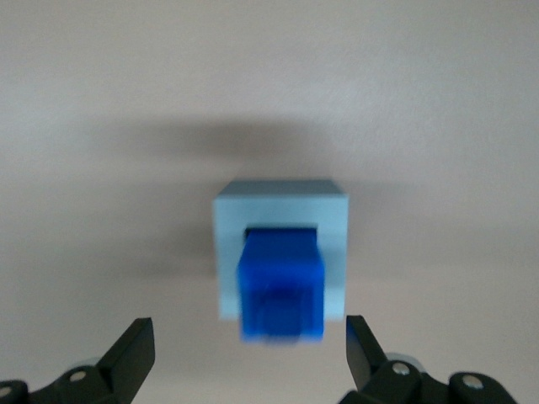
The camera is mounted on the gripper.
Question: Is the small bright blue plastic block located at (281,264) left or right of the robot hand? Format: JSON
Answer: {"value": "right"}

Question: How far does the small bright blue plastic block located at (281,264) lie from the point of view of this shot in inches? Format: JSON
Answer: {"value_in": 6.8}

